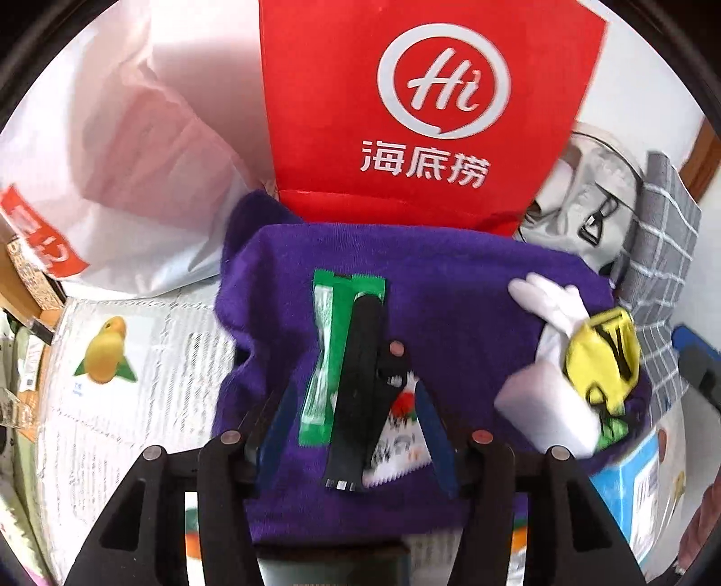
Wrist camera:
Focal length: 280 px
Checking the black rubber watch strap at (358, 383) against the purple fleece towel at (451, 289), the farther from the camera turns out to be the purple fleece towel.
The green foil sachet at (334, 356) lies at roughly eighteen centimetres from the camera.
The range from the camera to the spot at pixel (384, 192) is twenty centimetres.
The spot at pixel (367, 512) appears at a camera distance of thirteen centimetres.
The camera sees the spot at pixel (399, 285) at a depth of twenty-two centimetres.
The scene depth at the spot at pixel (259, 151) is nineteen centimetres.
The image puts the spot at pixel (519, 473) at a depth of six centimetres.
